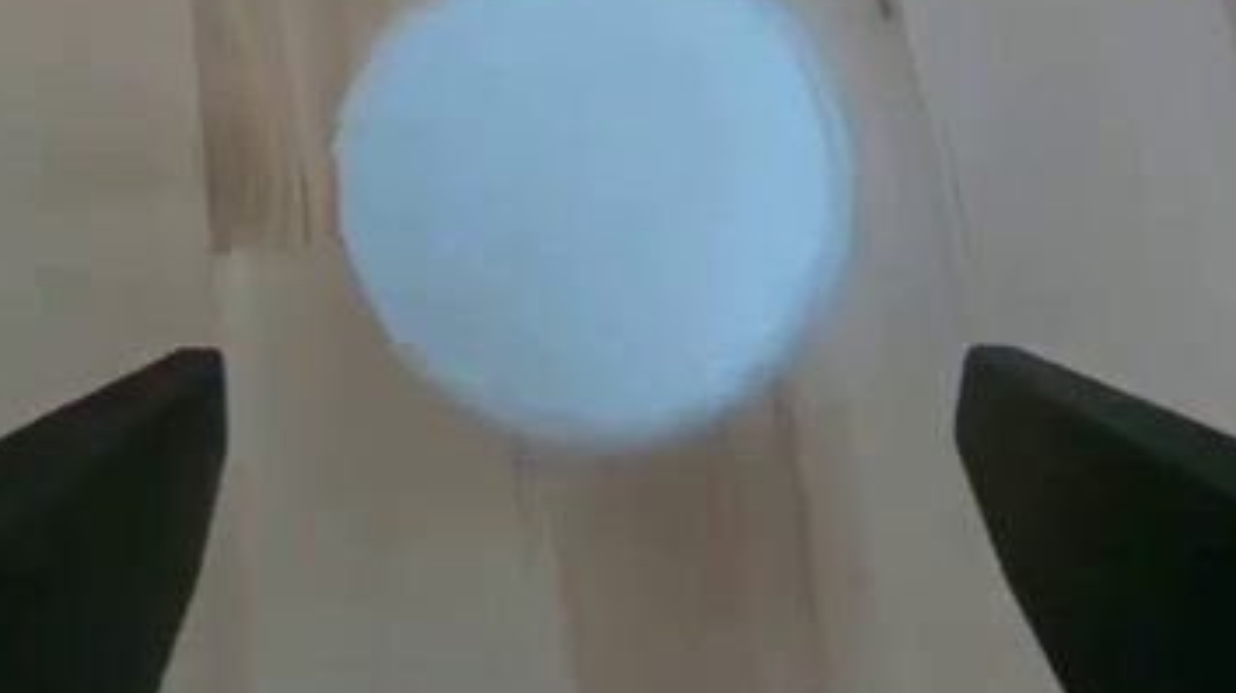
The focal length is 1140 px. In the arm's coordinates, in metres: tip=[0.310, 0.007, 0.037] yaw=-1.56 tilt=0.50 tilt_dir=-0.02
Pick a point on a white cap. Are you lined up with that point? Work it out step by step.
White cap: at (589, 141)
Spot straight below the gripper: (598, 387)
Gap right in the picture ≈ -0.003 m
Gap up in the picture ≈ 0.021 m
Picture right, in the arm's axes = (cos(yaw), sin(yaw)) = (cos(-1.56), sin(-1.56)) = (0.011, -1.000)
Picture up, in the arm's axes = (-sin(yaw), cos(yaw)) = (1.000, 0.011)
Move = gap right × picture right + gap up × picture up = -0.003 × (0.011, -1.000) + 0.021 × (1.000, 0.011) = (0.021, 0.003) m
Goal = tip + move = (0.310, 0.007) + (0.021, 0.003) = (0.331, 0.010) m
Length of the move = √(0.021² + 0.003²) = 0.021 m
Lined up (within 0.02 m)? 0.021 ≥ 0.02, so no
